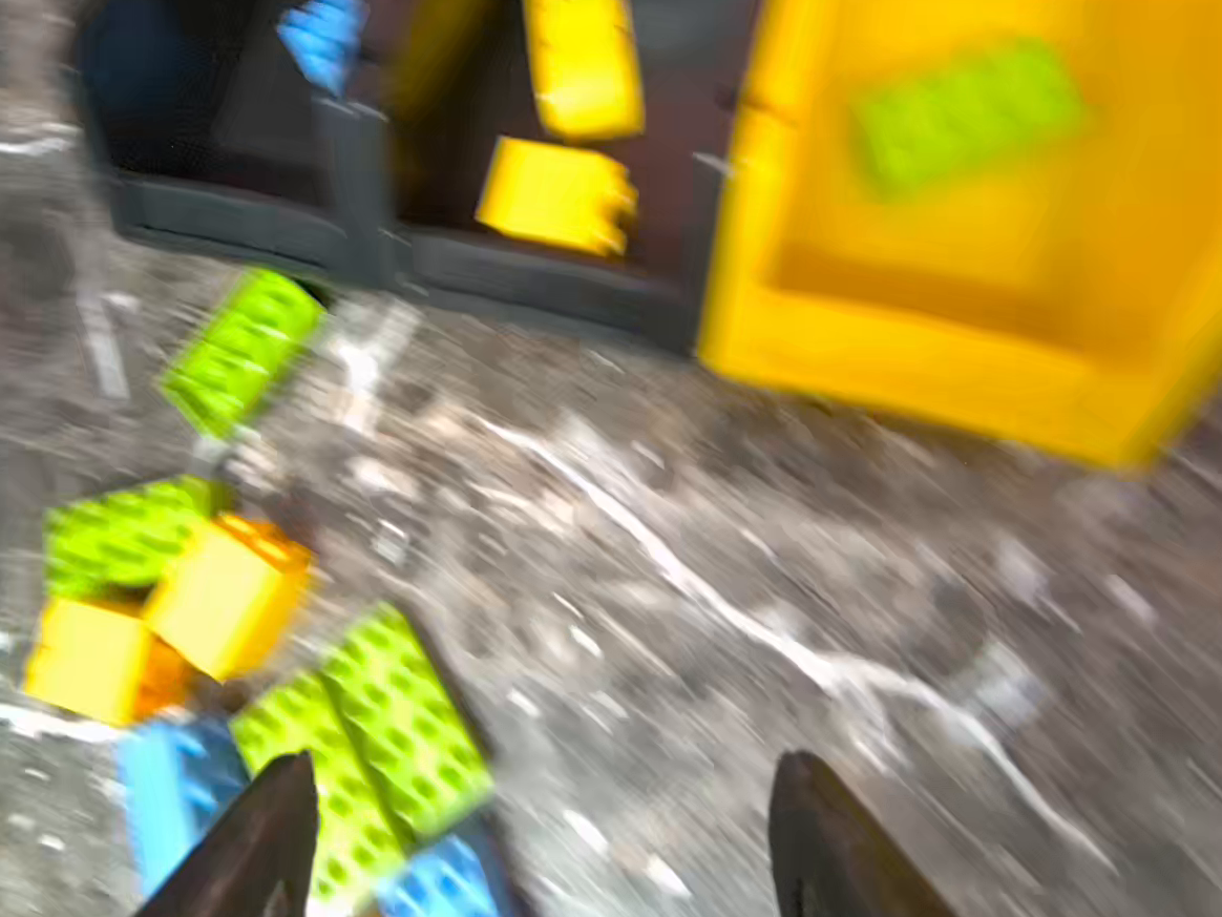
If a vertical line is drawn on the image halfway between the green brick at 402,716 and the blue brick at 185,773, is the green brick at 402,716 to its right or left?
right
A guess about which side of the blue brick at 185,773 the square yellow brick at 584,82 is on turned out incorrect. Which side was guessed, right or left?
left
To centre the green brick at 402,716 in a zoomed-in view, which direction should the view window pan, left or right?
left
